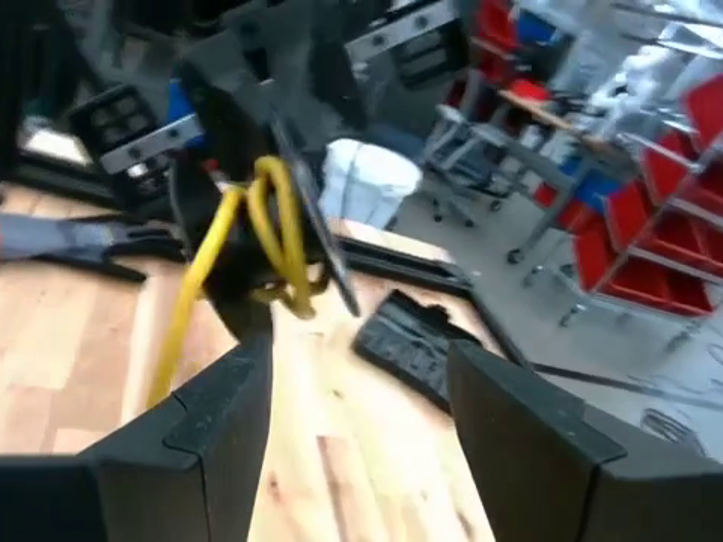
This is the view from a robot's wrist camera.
(1) From where this photo was taken, how far away is the wooden counter @ 30,375, in cm? Round it. Answer "n/a" if you can't see it.
Solution: 37
(2) Please give distance of point 252,265 from point 681,127. [cm] Round it.
Solution: 335
(3) Who's farther from the camera here, point 657,169 or point 481,214?
Solution: point 481,214
